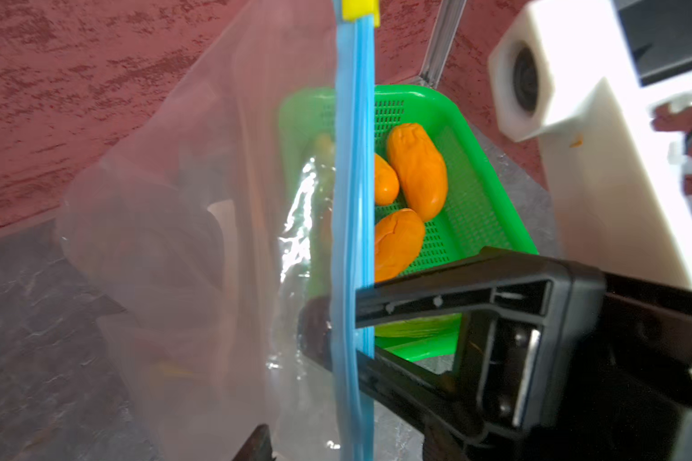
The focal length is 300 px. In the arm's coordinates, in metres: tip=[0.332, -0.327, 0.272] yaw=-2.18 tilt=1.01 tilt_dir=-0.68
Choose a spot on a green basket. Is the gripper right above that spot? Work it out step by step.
Green basket: pixel (476, 222)
Spot straight below the gripper: (344, 439)
Gap right in the image: about 0.197 m
Gap up in the image: about 0.250 m
Image right, in the arm's axes = (cos(yaw), sin(yaw)) = (cos(-2.18), sin(-2.18)) = (-0.572, -0.820)
Image up, in the arm's axes = (-sin(yaw), cos(yaw)) = (0.820, -0.572)
Move = gap right * image right + gap up * image up = 0.197 * (-0.572, -0.820) + 0.250 * (0.820, -0.572) = (0.092, -0.305) m
Goal = tip + move = (0.332, -0.327) + (0.092, -0.305) = (0.424, -0.632) m
Distance to move = sqrt(0.092^2 + (-0.305)^2) = 0.319 m
Lined up (within 0.02 m)? 0.319 >= 0.02, so no
